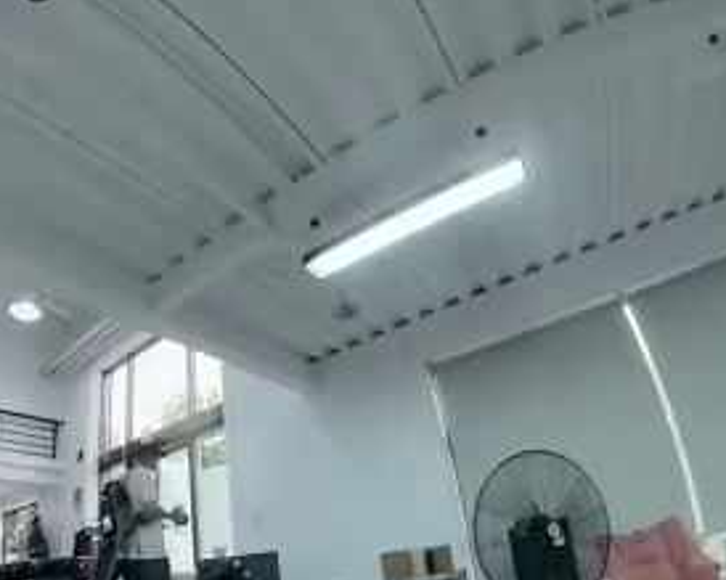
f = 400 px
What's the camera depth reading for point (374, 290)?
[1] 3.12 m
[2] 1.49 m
[1]
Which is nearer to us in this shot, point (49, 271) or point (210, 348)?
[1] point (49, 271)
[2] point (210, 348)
[1]
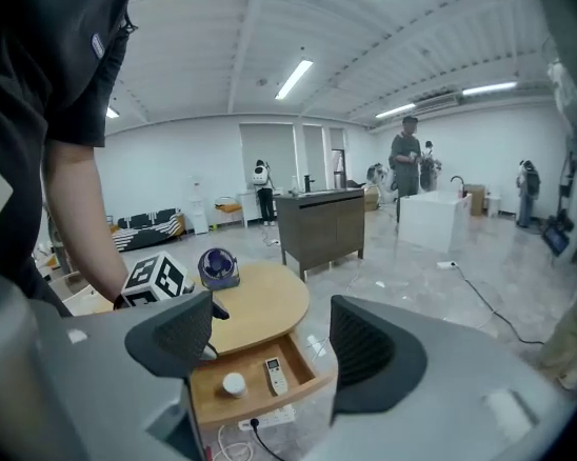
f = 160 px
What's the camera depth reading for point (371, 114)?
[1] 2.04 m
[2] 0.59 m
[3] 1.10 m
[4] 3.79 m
[4]
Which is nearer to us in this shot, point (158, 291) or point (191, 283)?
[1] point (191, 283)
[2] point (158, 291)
[2]
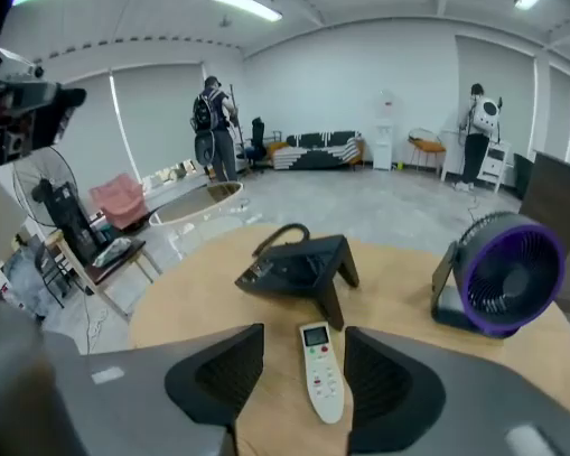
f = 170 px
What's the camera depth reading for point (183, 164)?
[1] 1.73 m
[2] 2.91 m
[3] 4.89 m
[2]
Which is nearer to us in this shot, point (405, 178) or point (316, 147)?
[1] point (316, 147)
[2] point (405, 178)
[2]
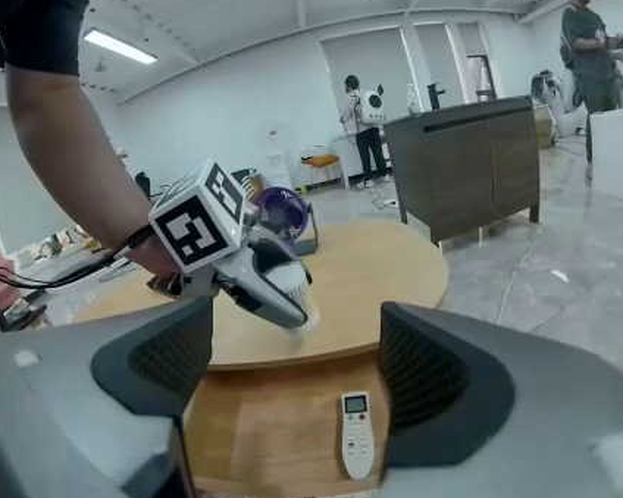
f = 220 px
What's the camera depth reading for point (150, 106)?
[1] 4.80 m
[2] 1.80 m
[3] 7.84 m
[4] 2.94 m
[4]
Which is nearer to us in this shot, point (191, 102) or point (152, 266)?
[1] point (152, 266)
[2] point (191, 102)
[1]
